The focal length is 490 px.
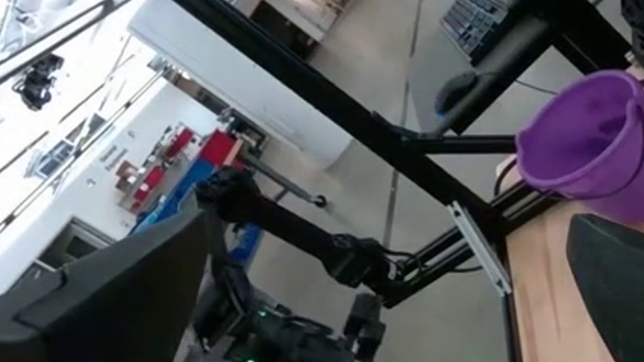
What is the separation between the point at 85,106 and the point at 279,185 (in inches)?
81.77

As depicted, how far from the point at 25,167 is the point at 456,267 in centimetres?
499.9

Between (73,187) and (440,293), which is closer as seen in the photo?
(440,293)

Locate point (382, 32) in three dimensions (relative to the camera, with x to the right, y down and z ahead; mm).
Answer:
(604, -1473, 4791)

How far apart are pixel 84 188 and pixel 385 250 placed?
15.346 feet

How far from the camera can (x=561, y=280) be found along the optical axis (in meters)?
0.631

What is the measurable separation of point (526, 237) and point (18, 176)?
5148mm

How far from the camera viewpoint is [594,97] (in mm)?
598

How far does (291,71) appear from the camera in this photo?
670mm

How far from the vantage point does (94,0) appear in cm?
379.6

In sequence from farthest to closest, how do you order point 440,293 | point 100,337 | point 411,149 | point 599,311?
point 440,293
point 411,149
point 599,311
point 100,337

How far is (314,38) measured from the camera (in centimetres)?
545.0

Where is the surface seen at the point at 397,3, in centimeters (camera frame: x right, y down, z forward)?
(77.8, -181.4, 491.3)

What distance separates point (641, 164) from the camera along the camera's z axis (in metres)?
0.501

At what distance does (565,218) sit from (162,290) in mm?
705

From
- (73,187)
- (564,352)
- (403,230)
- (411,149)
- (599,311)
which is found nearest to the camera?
(599,311)

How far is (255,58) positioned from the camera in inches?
26.18

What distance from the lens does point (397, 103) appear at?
4.007m

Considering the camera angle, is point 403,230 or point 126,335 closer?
point 126,335

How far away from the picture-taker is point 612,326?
91mm

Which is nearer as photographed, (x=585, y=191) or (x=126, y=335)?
(x=126, y=335)

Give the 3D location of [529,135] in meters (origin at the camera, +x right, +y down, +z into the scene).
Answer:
(0.272, -0.060, 0.631)

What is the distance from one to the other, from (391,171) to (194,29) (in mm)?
2195
